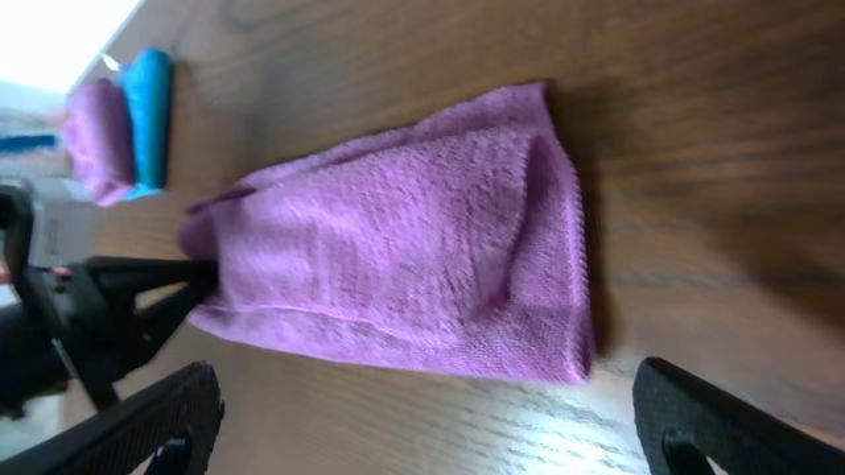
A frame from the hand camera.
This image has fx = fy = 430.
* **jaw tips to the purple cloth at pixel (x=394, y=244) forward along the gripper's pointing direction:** 87 millimetres
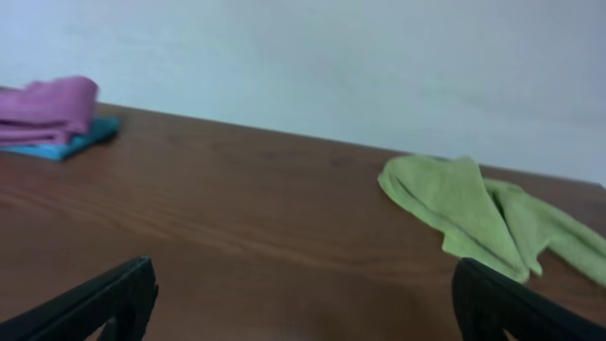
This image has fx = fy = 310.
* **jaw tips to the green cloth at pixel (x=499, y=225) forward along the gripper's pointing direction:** 279 millimetres
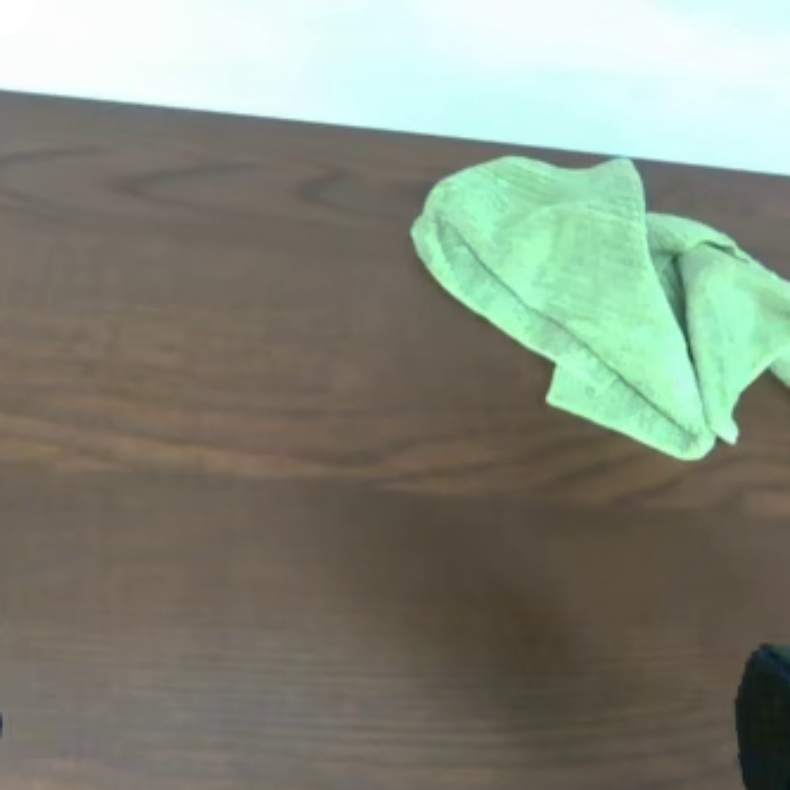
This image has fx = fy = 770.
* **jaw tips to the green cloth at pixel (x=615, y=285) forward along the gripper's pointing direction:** 413 millimetres
